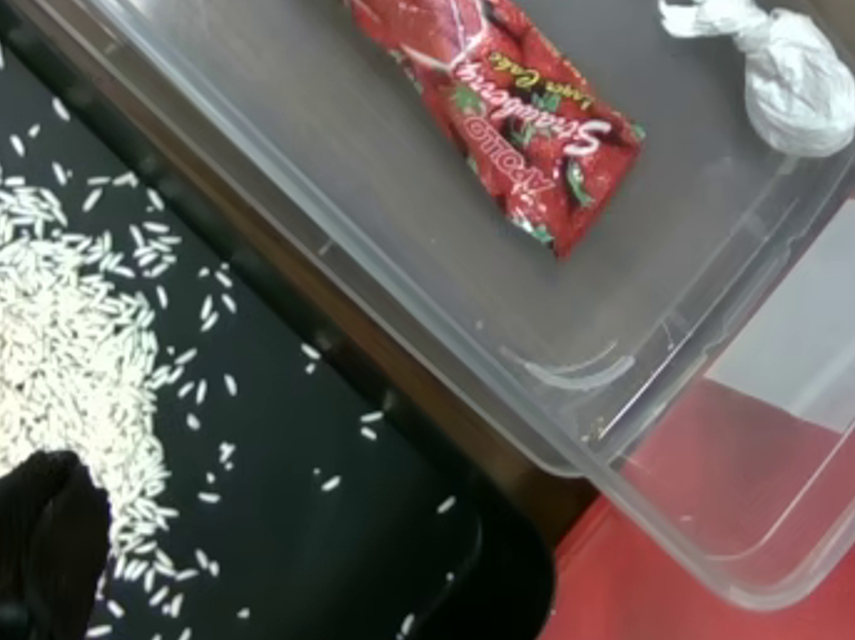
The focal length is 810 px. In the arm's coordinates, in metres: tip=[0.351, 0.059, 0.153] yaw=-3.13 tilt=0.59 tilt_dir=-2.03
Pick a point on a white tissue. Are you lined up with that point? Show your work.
White tissue: at (803, 110)
Where the gripper would land: (333, 350)
Offset right in the image ≈ 0.149 m
Offset up in the image ≈ 0.079 m
Image right, in the arm's axes = (cos(yaw), sin(yaw)) = (cos(-3.13), sin(-3.13)) = (-1.000, -0.012)
Image up, in the arm's axes = (-sin(yaw), cos(yaw)) = (0.012, -1.000)
Move = offset right × image right + offset up × image up = 0.149 × (-1.000, -0.012) + 0.079 × (0.012, -1.000) = (-0.148, -0.081) m
Target = tip + move = (0.351, 0.059) + (-0.148, -0.081) = (0.203, -0.022) m
Distance to move = √((-0.148)² + (-0.081)²) = 0.169 m
Lined up (within 0.02 m)? 0.169 ≥ 0.02, so no
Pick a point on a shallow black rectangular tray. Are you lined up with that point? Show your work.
Shallow black rectangular tray: at (350, 559)
Where the gripper would land: (333, 350)
Offset right in the image ≈ 0.007 m
Offset up in the image ≈ -0.065 m
Image right, in the arm's axes = (cos(yaw), sin(yaw)) = (cos(-3.13), sin(-3.13)) = (-1.000, -0.012)
Image up, in the arm's axes = (-sin(yaw), cos(yaw)) = (0.012, -1.000)
Move = offset right × image right + offset up × image up = 0.007 × (-1.000, -0.012) + (-0.065) × (0.012, -1.000) = (-0.008, 0.065) m
Target = tip + move = (0.351, 0.059) + (-0.008, 0.065) = (0.343, 0.124) m
Distance to move = √((-0.008)² + 0.065²) = 0.065 m
Lined up (within 0.02 m)? 0.065 ≥ 0.02, so no
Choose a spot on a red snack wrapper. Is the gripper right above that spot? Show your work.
Red snack wrapper: at (549, 143)
Where the gripper would land: (333, 350)
Offset right in the image ≈ 0.066 m
Offset up in the image ≈ 0.065 m
Image right, in the arm's axes = (cos(yaw), sin(yaw)) = (cos(-3.13), sin(-3.13)) = (-1.000, -0.012)
Image up, in the arm's axes = (-sin(yaw), cos(yaw)) = (0.012, -1.000)
Move = offset right × image right + offset up × image up = 0.066 × (-1.000, -0.012) + 0.065 × (0.012, -1.000) = (-0.065, -0.066) m
Target = tip + move = (0.351, 0.059) + (-0.065, -0.066) = (0.286, -0.007) m
Distance to move = √((-0.065)² + (-0.066)²) = 0.093 m
Lined up (within 0.02 m)? 0.093 ≥ 0.02, so no
